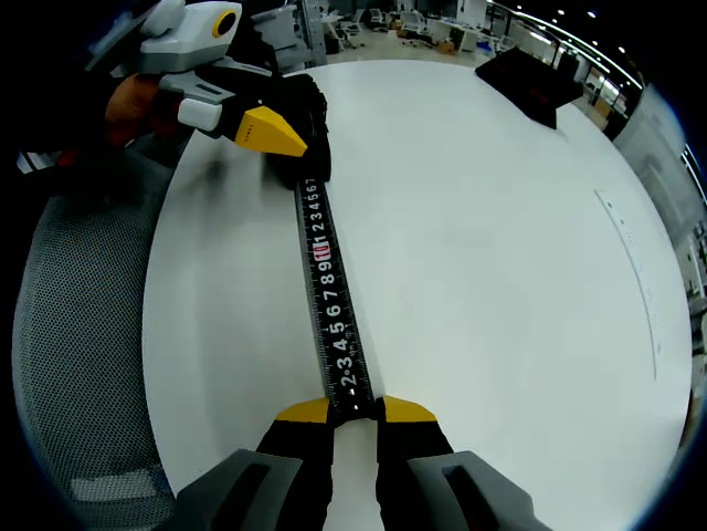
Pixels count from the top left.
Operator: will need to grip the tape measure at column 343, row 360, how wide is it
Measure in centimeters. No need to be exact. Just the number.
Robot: 2
